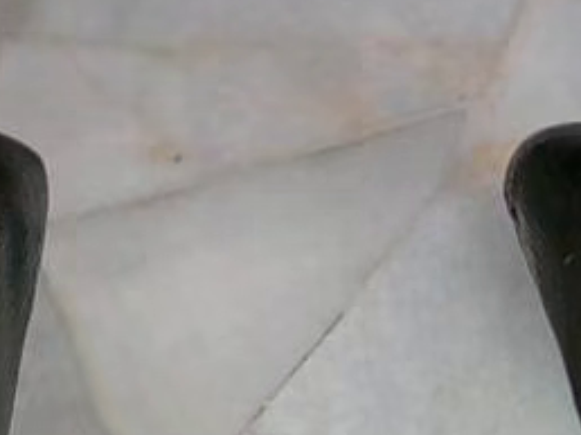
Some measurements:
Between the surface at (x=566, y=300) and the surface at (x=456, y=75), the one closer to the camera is the surface at (x=566, y=300).
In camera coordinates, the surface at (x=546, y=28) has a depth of 61.8 cm.
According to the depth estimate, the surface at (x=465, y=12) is 63.0 cm from the camera.
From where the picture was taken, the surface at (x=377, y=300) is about 64.6 cm away.
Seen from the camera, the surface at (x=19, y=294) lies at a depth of 9.0 cm.
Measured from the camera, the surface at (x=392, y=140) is 64.2 cm away.
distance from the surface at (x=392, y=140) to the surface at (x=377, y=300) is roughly 11.1 cm
